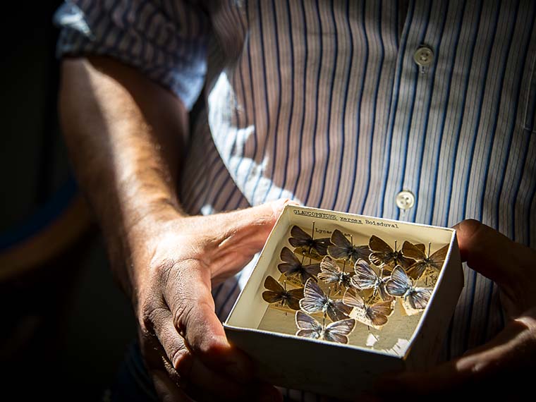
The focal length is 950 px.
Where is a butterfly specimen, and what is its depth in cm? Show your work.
Position in the image: (324, 329)
Endpoints: (296, 324), (350, 332)
Apparent size = √((350 - 296)² + (332 - 324)²) = 55 px
Physical size ≈ 2.8 cm
Depth = focal length · physical size / apparent size = 950 · 2.8 / 55 = 48.4 cm
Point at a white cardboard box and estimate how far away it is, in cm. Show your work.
Position in the image: (364, 343)
Endpoints: (233, 343), (461, 281)
Apparent size = √((461 - 233)² + (343 - 281)²) = 236 px
Physical size ≈ 11.9 cm
Depth = focal length · physical size / apparent size = 950 · 11.9 / 236 = 47.9 cm
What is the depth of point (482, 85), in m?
0.557
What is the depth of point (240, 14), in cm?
63.6
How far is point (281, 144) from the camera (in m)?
0.628
